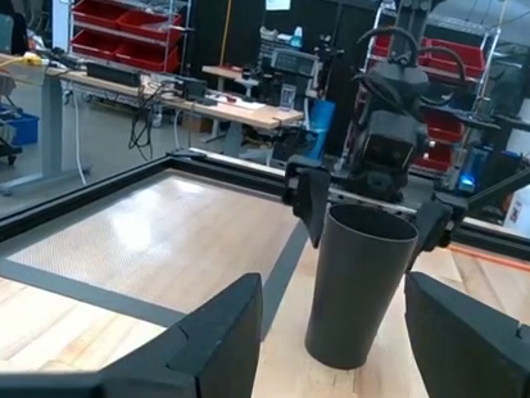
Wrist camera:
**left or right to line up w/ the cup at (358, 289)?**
Easy: right.

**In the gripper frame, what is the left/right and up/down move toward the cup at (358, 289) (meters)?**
Go 0.036 meters to the right and 0.106 meters down.

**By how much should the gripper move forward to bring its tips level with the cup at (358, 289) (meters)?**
Approximately 0.194 meters.

